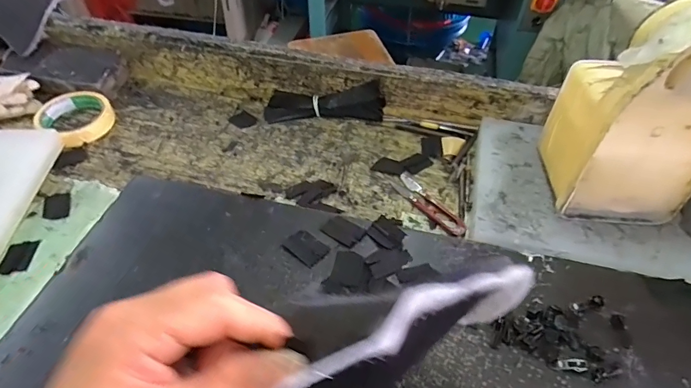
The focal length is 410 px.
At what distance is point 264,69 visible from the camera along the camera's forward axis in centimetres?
58.1

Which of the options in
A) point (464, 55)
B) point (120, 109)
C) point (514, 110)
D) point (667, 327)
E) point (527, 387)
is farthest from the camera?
point (464, 55)

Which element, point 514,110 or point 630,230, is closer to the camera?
point 630,230

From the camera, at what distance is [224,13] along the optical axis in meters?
1.71

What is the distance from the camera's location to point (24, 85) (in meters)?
0.58

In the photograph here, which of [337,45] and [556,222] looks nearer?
[556,222]

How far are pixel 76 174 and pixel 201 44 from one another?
0.784ft

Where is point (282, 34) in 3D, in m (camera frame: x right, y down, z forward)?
(-0.282, -0.716, 1.827)

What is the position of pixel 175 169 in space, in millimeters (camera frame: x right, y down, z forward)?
(-218, -32, 524)

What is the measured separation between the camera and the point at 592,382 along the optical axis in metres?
0.33

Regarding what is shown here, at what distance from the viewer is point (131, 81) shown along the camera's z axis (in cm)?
63.7

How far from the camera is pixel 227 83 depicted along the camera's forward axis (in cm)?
61.6

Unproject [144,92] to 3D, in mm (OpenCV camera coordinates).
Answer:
(-308, -156, 624)

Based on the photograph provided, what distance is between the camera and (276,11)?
215.6cm

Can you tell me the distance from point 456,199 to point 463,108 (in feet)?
0.47

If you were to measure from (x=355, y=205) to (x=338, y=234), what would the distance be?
0.243 ft

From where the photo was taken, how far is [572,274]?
392mm

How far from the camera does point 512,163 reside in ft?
1.60

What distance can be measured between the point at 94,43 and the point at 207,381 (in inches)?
24.92

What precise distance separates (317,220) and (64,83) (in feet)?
1.53

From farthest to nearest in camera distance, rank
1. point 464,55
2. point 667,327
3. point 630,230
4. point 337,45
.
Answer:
point 464,55
point 337,45
point 630,230
point 667,327

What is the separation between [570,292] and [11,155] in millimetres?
649
